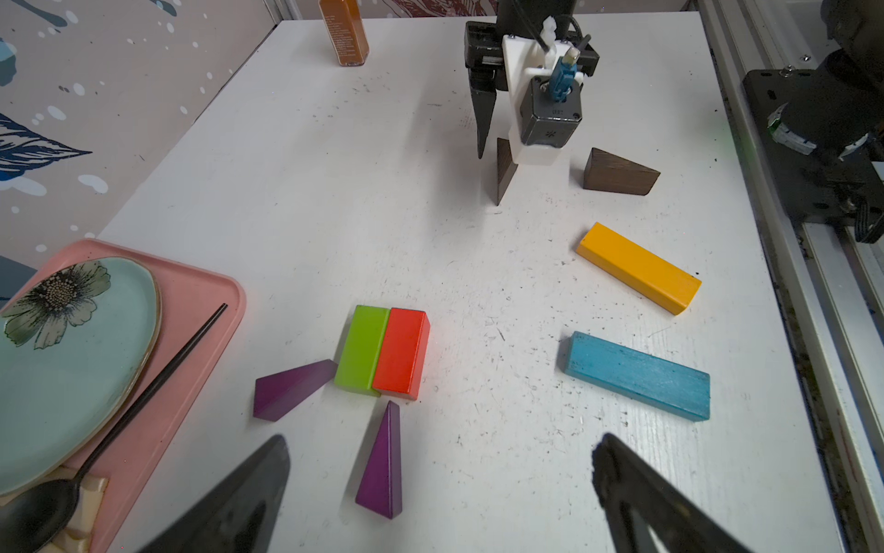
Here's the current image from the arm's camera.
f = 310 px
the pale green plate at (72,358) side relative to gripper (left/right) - Left.
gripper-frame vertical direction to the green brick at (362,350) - Down.
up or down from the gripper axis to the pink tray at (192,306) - Down.
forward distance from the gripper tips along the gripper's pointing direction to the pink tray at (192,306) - 199 millimeters.
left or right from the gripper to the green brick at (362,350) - Left.
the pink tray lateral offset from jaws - 246 millimeters to the left.
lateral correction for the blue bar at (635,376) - Right.
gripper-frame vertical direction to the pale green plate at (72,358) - Down.
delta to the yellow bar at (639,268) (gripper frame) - 165 millimeters to the right; 27 millimeters down; 167 millimeters forward.
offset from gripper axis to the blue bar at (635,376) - 138 millimeters to the right; 73 millimeters down.
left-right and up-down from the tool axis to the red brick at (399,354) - 30 millimeters to the left; 70 millimeters down.
